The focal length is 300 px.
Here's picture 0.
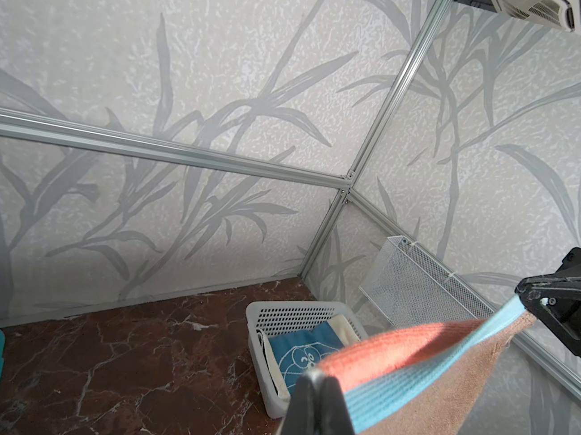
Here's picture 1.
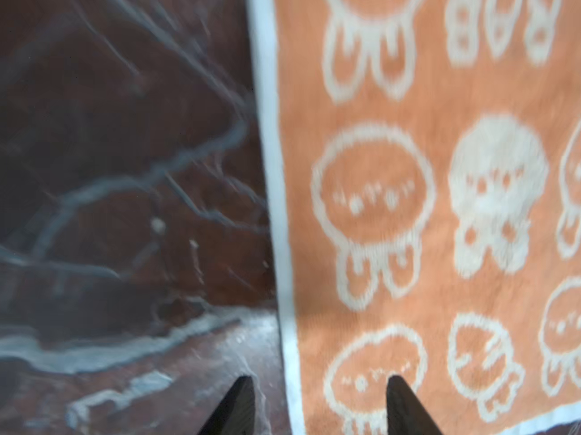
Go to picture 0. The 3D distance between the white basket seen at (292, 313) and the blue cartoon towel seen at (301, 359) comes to 11 cm.
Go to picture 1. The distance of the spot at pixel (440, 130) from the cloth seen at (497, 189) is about 4 cm.
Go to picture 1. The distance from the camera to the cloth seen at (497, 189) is 13 cm.
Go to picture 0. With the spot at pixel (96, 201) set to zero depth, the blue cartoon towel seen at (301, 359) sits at 15 cm.
